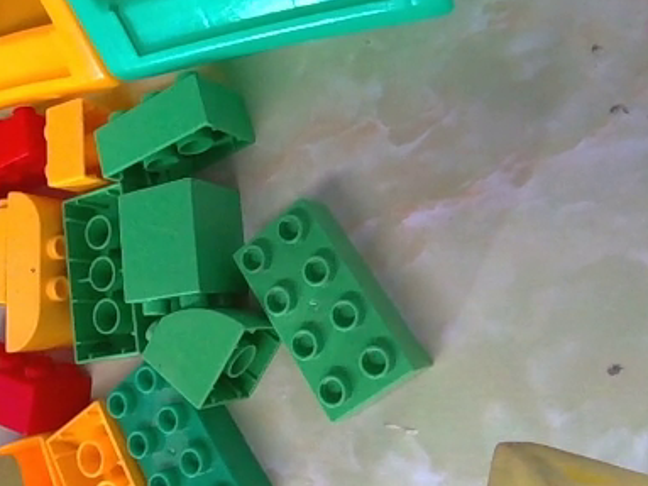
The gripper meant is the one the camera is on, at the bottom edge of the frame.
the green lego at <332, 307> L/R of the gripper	Right
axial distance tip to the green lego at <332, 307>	99 mm
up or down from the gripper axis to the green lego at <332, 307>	Down
